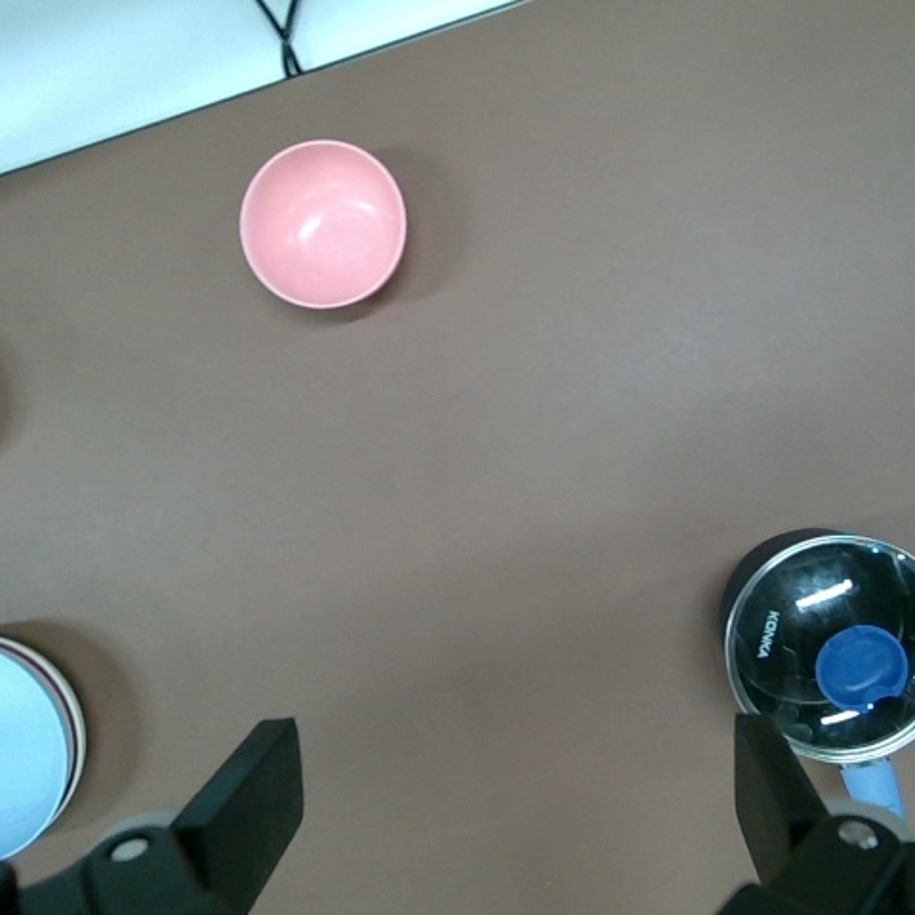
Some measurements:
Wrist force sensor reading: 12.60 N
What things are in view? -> A pink bowl, a pot with a glass lid, a stack of round dishes at the left edge, some dark cables and the two gripper fingers are in view.
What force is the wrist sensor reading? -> 12.60 N
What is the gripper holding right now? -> Nothing, it's empty
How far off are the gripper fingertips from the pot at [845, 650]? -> 0.402 m
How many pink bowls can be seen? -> One
